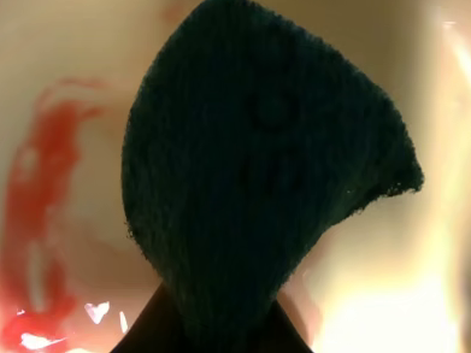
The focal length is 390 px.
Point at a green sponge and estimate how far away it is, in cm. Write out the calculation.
Pixel: (270, 146)
Opposite edges: (142, 249), (348, 61)
Apparent size = √((348 − 142)² + (249 − 61)²) = 279 px
Actual size ≈ 5.0 cm
Depth = focal length × actual size / apparent size = 390 × 5.0 / 279 = 7.0 cm
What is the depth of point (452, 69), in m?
0.107
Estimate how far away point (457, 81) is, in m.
0.108
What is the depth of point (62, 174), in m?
0.088
